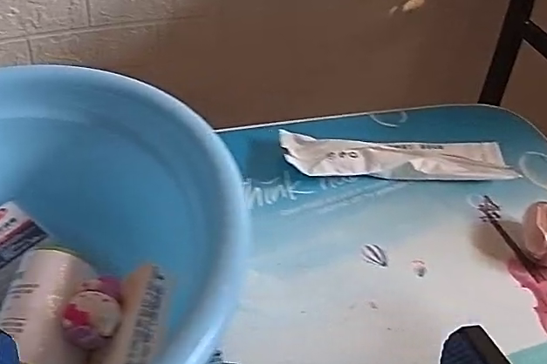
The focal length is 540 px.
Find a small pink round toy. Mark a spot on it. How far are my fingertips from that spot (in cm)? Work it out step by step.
Where the fingertips would meet: at (227, 319), depth ≈ 13.1 cm
Small pink round toy: at (92, 313), depth ≈ 22.0 cm
Forward = object depth - fingertip depth = 22.0 - 13.1 = 8.9 cm
Right of the fingertips ≈ -5.8 cm
Down from the fingertips ≈ 2.3 cm
Distance = √(forward² + right² + down²) = √(8.9² + (-5.8)² + 2.3²) = 10.9 cm
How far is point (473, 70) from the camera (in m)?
0.935
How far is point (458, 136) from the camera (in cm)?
42.2
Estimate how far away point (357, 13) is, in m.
0.815
